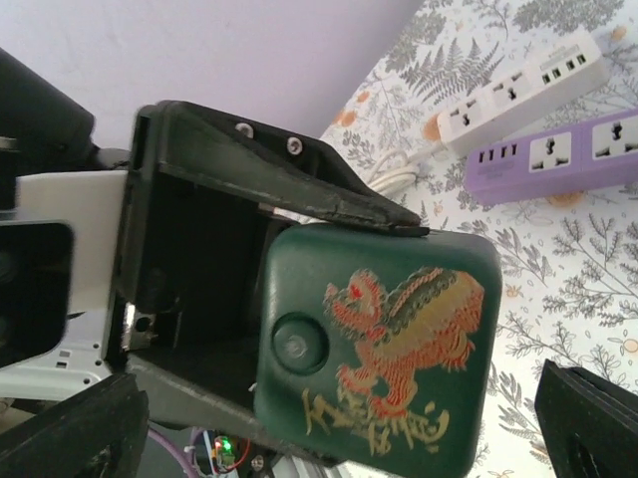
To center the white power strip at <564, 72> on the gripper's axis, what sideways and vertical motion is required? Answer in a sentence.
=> Adjust 19.2 cm right and 4.6 cm up.
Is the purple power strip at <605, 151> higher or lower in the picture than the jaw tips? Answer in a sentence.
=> The purple power strip at <605, 151> is higher in the picture.
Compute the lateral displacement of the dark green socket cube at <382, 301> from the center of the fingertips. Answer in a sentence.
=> My estimate is 0.7 cm right.
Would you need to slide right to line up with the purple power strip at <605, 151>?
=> Yep
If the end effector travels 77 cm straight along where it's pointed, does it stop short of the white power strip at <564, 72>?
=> Nope
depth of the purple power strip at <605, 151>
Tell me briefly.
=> Looks like 33.2 cm.
